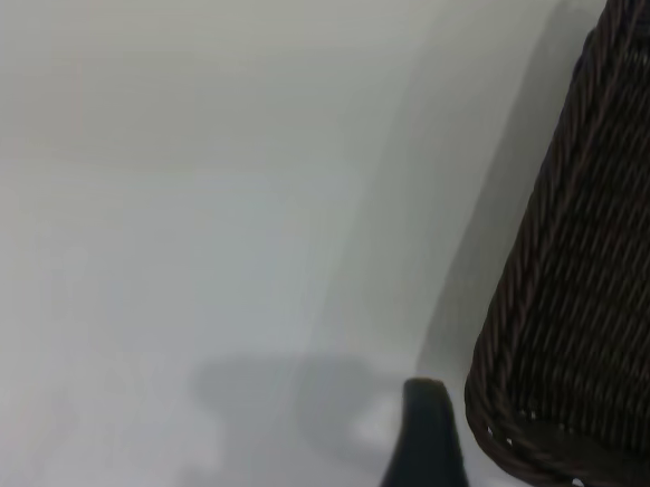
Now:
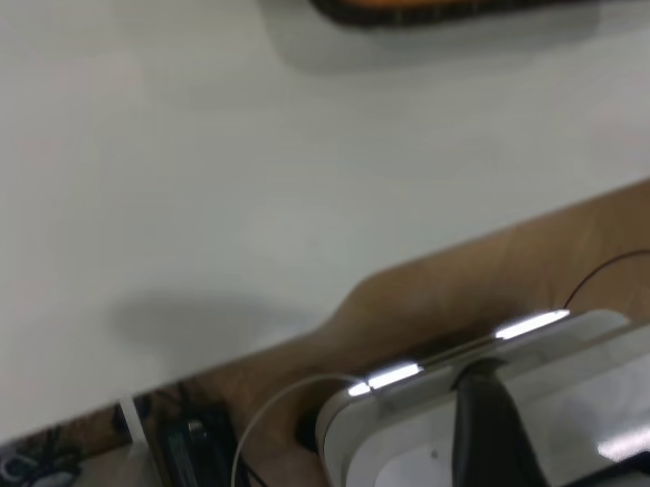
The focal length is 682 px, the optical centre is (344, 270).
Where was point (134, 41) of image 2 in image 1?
[406, 353]
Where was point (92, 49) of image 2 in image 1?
[358, 350]
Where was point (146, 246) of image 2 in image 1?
out of view
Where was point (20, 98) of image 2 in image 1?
[265, 383]
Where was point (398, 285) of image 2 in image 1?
out of view
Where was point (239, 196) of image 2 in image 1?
out of view
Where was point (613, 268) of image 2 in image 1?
out of view
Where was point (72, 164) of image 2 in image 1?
[292, 474]
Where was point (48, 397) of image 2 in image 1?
out of view
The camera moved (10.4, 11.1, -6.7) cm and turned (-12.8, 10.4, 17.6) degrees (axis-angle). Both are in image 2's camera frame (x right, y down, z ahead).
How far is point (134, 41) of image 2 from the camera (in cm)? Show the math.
In image 1: (406, 353)
Lens distortion: small
Without the rotation = (406, 353) rotated by (12.8, -10.4, -17.6) degrees = (282, 198)
Shift in y = 198 - 41 = 157 px
Pixels from centre = 198 - 270 = -72 px
Depth = (focal length · move down - pixels from centre · move ahead) / shift = (682 · 11.1 - (-72) · (-6.7)) / 157 = (7570.2 - 482.4) / 157 = 7087.8 / 157 = 45.1 cm
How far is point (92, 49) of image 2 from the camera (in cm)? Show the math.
In image 1: (358, 350)
Lens distortion: small
Without the rotation = (358, 350) rotated by (12.8, -10.4, -17.6) degrees = (235, 210)
Shift in y = 210 - 49 = 161 px
Pixels from centre = 210 - 270 = -60 px
Depth = (focal length · move down - pixels from centre · move ahead) / shift = (682 · 11.1 - (-60) · (-6.7)) / 161 = (7570.2 - 402) / 161 = 7168.2 / 161 = 44.5 cm
